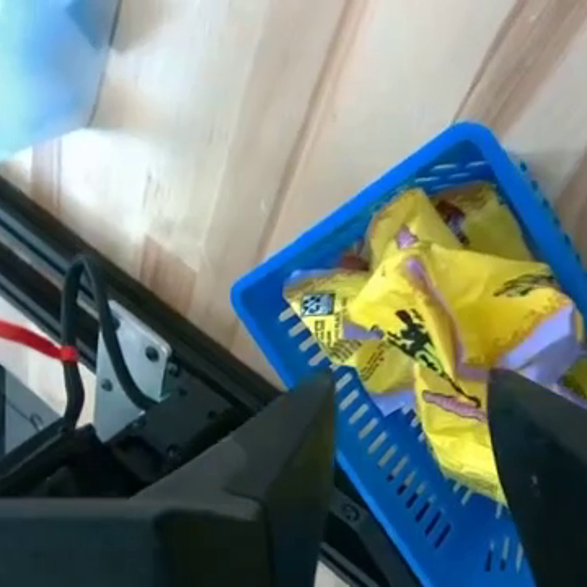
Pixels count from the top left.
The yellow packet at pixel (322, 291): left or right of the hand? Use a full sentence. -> In this image, the yellow packet at pixel (322, 291) sits on the gripper's left.
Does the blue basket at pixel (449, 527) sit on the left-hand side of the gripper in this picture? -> no
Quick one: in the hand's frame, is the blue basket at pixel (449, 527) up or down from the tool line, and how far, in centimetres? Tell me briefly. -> Move 10.8 cm down.
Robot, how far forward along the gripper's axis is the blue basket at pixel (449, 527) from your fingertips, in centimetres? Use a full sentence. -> Projected onto the approach axis, the distance from the fingertips to the blue basket at pixel (449, 527) comes to 7.6 cm.
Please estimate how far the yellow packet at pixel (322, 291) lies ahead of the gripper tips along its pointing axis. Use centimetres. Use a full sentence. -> Moving straight along its axis, the tool tip reaches the level of the yellow packet at pixel (322, 291) after 8.3 cm.
